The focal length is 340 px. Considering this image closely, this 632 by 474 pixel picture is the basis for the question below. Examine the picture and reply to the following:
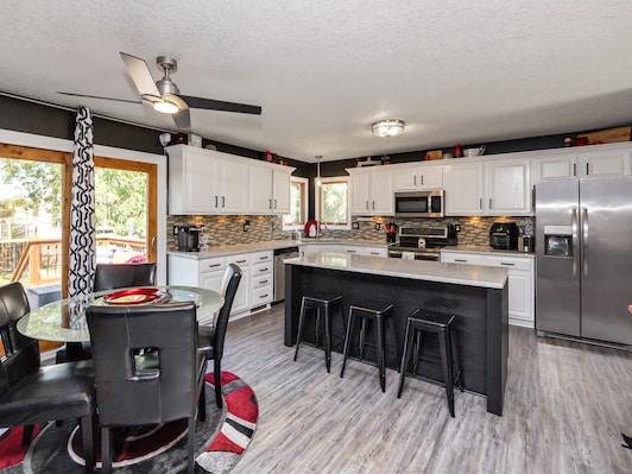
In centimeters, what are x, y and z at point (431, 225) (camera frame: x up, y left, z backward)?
(19, -190, -553)

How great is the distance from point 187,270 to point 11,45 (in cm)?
263

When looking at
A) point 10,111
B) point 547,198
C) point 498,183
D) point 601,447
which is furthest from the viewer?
point 498,183

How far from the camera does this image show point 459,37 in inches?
83.8

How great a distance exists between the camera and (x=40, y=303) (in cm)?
342

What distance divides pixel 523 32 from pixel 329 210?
490cm

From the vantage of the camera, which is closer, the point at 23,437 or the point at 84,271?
the point at 23,437

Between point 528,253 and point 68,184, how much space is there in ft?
17.8

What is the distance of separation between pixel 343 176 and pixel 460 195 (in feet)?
7.43

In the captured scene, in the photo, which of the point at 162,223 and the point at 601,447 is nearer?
the point at 601,447

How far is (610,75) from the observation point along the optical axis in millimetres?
2705

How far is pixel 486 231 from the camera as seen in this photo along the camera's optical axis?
510 centimetres

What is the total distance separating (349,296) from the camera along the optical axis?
3364 mm

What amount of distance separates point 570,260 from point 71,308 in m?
4.78

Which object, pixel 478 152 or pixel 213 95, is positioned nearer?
pixel 213 95

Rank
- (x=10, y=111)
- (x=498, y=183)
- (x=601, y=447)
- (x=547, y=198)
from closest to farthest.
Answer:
(x=601, y=447) < (x=10, y=111) < (x=547, y=198) < (x=498, y=183)

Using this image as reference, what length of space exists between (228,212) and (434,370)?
3.35 meters

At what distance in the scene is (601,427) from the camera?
225 centimetres

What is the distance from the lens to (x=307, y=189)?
22.7 ft

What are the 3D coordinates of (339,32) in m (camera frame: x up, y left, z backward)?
(1.26, -0.14, -2.07)

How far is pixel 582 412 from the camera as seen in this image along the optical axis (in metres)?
2.41

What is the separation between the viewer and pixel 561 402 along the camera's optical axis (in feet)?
8.39

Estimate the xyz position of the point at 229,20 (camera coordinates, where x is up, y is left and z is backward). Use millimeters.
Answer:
(1252, 499, -1944)
